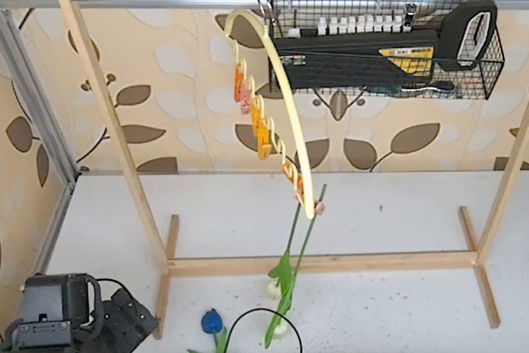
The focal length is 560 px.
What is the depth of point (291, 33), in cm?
85.2
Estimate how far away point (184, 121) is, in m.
1.16
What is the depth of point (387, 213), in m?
1.17
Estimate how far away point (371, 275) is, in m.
1.06
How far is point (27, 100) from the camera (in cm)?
109.0
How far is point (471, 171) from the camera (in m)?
1.25
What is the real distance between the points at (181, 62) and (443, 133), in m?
0.56
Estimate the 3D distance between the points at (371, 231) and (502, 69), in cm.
41.1
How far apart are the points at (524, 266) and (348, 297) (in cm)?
34.9
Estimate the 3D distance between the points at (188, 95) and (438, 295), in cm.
62.0
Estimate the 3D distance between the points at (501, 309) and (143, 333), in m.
0.65
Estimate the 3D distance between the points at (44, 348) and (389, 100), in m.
0.82
